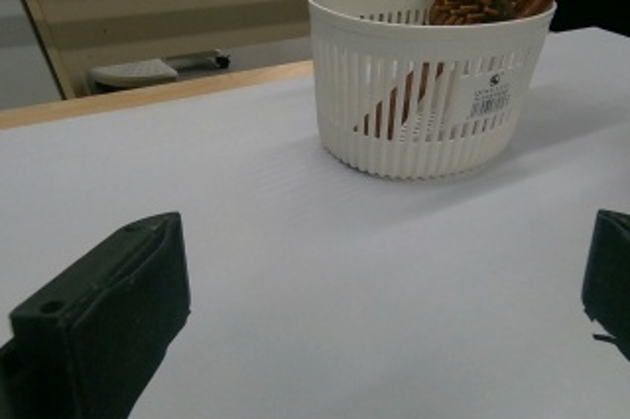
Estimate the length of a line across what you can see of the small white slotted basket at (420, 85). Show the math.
Physical size ≈ 13.8 cm
Edges: (314, 61), (522, 100)
Apparent size = sqrt((522 - 314)^2 + (100 - 61)^2) = 212 px
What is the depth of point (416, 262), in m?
0.227
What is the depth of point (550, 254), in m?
0.232
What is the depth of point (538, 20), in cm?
24.3
